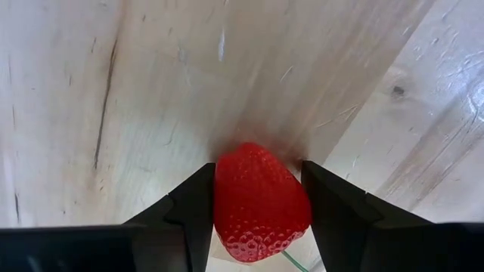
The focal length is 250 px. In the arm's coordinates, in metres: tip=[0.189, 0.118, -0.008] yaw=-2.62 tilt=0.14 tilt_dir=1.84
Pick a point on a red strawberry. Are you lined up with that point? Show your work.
Red strawberry: pixel (261, 206)
Going straight down, the gripper lands at: (264, 175)
Offset right in the picture ≈ -0.003 m
Offset up in the picture ≈ 0.003 m
Picture right, in the arm's axes = (cos(yaw), sin(yaw)) = (cos(-2.62), sin(-2.62)) = (-0.867, -0.498)
Picture up, in the arm's axes = (-sin(yaw), cos(yaw)) = (0.498, -0.867)
Move = offset right * picture right + offset up * picture up = -0.003 * (-0.867, -0.498) + 0.003 * (0.498, -0.867) = (0.004, -0.001) m
Goal = tip + move = (0.189, 0.118) + (0.004, -0.001) = (0.193, 0.117) m
Distance to move = sqrt(0.004^2 + (-0.001)^2) = 0.004 m
Lined up (within 0.02 m)? 0.004 < 0.02, so yes
